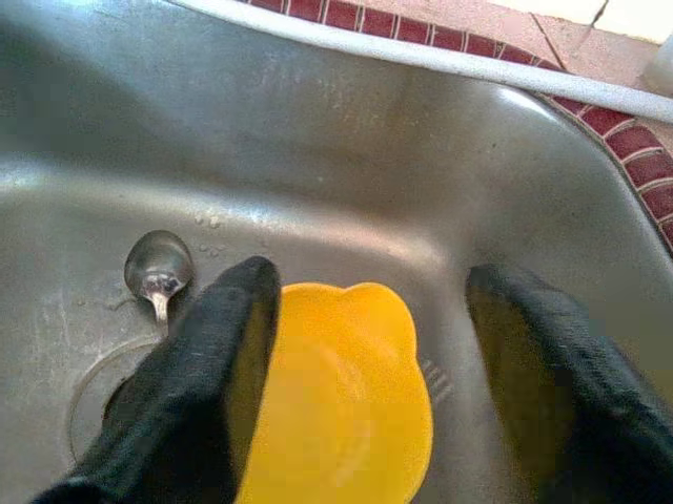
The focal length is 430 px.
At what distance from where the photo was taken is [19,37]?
212 mm

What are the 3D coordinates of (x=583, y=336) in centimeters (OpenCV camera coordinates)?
(3.8, 1.4, 6.4)

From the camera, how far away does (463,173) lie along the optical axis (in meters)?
0.248

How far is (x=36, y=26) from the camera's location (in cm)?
20.8

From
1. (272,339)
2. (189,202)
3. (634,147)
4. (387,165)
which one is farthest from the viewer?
(189,202)

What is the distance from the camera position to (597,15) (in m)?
0.279

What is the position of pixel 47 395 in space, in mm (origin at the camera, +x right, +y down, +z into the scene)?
(-148, 77, 215)

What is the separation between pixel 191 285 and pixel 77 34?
0.489ft

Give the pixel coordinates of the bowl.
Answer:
(343, 400)

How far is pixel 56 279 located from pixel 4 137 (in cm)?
9.1

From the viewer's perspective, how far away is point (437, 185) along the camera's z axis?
0.259m

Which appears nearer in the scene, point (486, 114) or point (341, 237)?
point (486, 114)

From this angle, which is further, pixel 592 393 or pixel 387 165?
pixel 387 165

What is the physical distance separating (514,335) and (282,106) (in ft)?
0.633

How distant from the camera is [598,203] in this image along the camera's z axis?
0.195 meters

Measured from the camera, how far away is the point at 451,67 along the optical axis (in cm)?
19.2

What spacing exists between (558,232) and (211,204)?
0.698 feet

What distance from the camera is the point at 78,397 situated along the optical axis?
21.7cm
